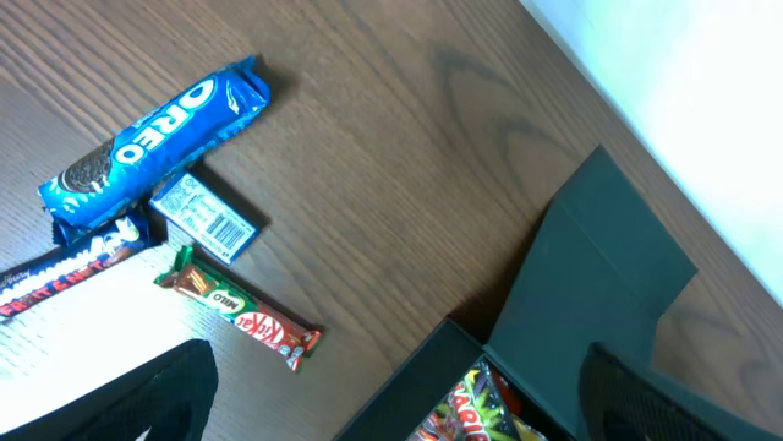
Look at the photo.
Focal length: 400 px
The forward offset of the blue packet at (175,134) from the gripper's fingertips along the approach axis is 21.4 cm.
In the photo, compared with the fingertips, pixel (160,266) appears higher.
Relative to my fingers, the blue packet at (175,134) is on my left.
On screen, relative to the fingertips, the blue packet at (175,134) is higher.
